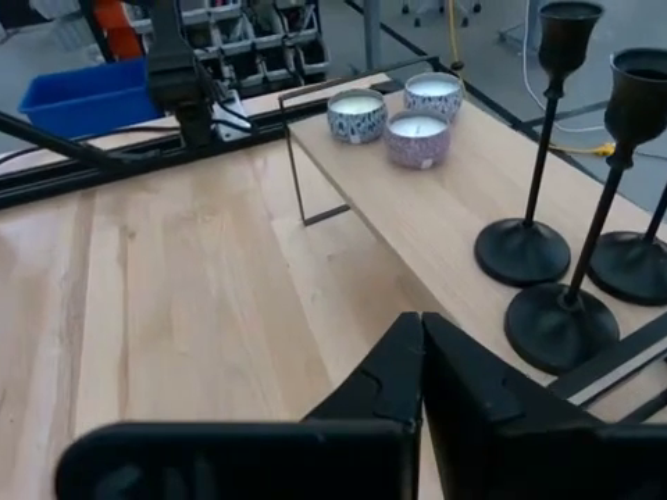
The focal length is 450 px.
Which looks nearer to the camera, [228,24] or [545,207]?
[545,207]

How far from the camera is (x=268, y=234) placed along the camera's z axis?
0.617m

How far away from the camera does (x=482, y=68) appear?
2840 mm

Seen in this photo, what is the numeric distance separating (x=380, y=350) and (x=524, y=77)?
9.997 feet

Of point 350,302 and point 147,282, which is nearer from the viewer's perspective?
point 350,302

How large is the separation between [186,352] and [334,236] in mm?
227

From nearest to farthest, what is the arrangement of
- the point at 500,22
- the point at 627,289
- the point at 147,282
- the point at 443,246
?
the point at 627,289, the point at 443,246, the point at 147,282, the point at 500,22

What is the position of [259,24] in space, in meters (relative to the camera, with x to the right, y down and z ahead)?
(-0.386, -1.190, 2.416)

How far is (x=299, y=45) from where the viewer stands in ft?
7.773

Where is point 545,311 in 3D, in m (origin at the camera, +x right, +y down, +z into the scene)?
(0.133, 0.039, 0.270)

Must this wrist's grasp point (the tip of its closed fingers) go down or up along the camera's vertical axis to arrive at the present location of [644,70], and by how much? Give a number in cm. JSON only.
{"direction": "up", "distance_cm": 9.2}

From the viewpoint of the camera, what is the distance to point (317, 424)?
3.7 centimetres

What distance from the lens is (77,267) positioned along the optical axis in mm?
614

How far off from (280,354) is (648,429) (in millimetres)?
456

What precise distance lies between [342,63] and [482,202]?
2.944 metres

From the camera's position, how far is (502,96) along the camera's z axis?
254.5cm

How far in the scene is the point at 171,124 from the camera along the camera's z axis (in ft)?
2.878

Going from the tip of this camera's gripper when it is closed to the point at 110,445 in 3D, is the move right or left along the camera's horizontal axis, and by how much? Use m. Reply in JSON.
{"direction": "left", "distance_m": 0.038}

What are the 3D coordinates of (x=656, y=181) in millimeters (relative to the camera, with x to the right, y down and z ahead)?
(1405, -300, 1827)

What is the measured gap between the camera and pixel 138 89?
88.00 inches

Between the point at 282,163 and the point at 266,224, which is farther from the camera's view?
the point at 282,163

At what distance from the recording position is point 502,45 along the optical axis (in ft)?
10.114

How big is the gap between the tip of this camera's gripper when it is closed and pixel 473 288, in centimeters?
22.3

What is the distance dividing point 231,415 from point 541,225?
1.060 ft

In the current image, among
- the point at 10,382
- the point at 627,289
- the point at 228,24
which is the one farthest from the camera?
the point at 228,24

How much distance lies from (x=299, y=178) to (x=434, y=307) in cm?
43.3

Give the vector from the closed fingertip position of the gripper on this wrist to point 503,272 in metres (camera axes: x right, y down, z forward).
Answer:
(0.101, -0.003, 0.203)
